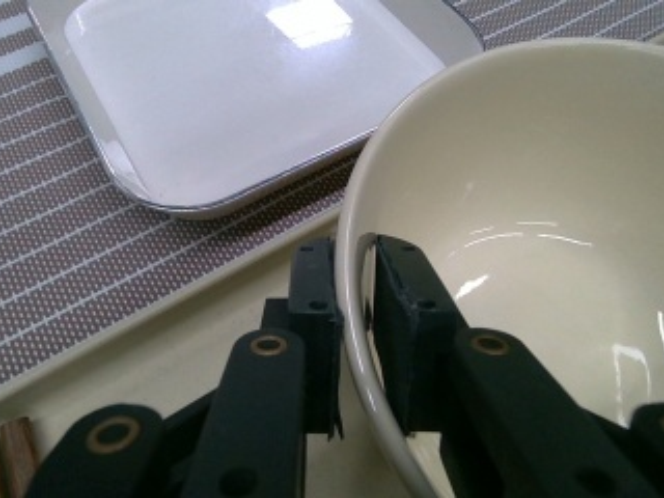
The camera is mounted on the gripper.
What's the distance to the surface at [513, 69] from the camera position? Measure in centimetres. Answer in a sentence. The camera is 10.3cm from the surface at [513, 69].
Measure the straight-line distance from the surface at [584, 235] to the surface at [148, 260]. Measure in centimetres. Tell me briefly. About 13.5cm apart.
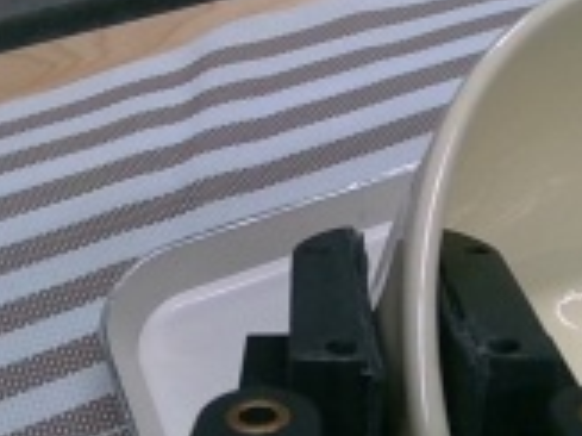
What's the distance to the surface at [205, 112] from the camera position? Measure in centimetres. Answer in a sentence. The camera is 30.9cm from the surface at [205, 112].
Measure the straight-line distance from the surface at [62, 384] to the surface at [126, 5]. Measure in centimetres. Tell me briefly. About 121.0cm apart.
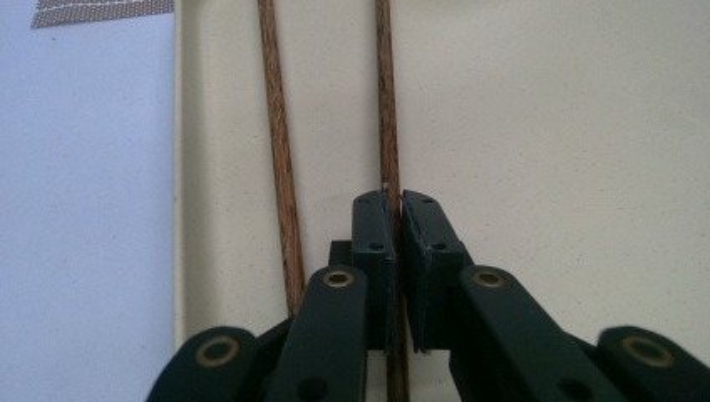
What's the distance to the surface at [491, 106] from the camera position? Measure in centimetres. Answer in a sentence. The camera is 14.3cm from the surface at [491, 106].
Measure the straight-line distance from the surface at [272, 153] to the surface at [529, 62]. Measure in centimetres. Tell me briefly. About 11.6cm apart.
